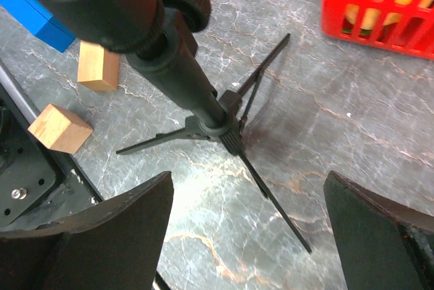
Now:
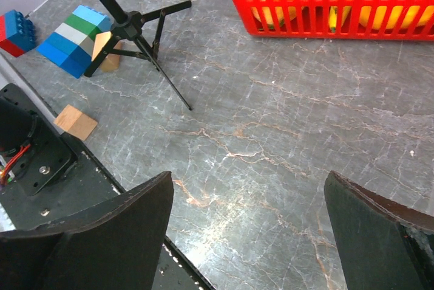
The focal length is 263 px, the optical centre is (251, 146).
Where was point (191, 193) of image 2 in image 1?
[223, 259]
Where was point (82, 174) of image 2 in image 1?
[72, 204]
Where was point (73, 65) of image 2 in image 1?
[56, 35]
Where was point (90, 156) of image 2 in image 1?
[83, 179]
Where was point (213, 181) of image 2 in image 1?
[254, 248]
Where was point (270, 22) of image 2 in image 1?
[367, 27]
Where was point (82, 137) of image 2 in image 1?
[72, 151]
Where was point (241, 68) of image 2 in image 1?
[304, 83]
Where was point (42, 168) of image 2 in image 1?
[16, 192]
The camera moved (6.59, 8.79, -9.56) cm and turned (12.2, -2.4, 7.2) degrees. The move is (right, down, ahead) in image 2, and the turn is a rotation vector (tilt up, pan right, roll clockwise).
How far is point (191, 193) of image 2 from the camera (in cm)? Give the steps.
In image 1: (223, 259)
Lens distortion: small
With the camera's turn undone = (223, 259) rotated by (-12.2, 2.4, -7.2) degrees = (251, 335)
Parallax in y = 335 - 193 = 142 px
Pixels from centre = 335 - 146 = 189 px
Depth = (focal length × move down - pixels from centre × move ahead) / parallax = (263 × 8.79 - 189 × (-9.56)) / 142 = (2311.77 - (-1806.84)) / 142 = 4118.61 / 142 = 29.0 cm
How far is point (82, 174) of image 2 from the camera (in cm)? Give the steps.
In image 1: (72, 204)
Lens distortion: small
With the camera's turn undone = (72, 204) rotated by (-12.2, 2.4, -7.2) degrees = (86, 287)
Parallax in y = 287 - 174 = 113 px
Pixels from centre = 287 - 146 = 141 px
Depth = (focal length × move down - pixels from centre × move ahead) / parallax = (263 × 8.79 - 141 × (-9.56)) / 113 = (2311.77 - (-1347.96)) / 113 = 3659.73 / 113 = 32.4 cm
